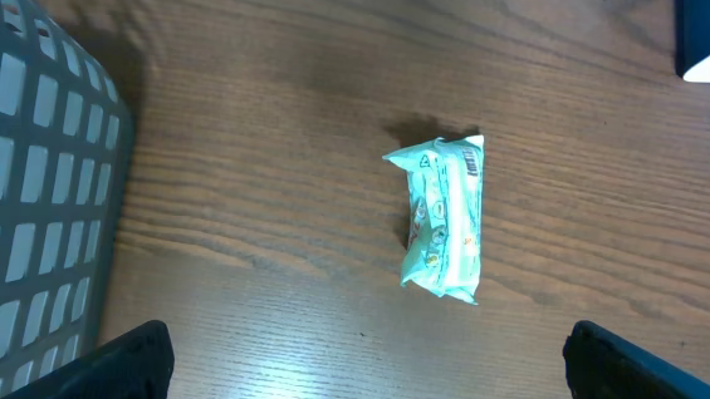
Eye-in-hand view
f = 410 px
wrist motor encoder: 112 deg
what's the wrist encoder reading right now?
The wrist motor encoder reads 112 deg.
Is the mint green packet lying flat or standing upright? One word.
Flat
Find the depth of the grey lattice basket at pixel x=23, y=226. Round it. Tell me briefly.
Around 7 in.
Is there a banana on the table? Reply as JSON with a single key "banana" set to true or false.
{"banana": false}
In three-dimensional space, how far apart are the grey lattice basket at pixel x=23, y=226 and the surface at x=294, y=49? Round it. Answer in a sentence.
The distance is about 9 in.
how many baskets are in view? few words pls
just one
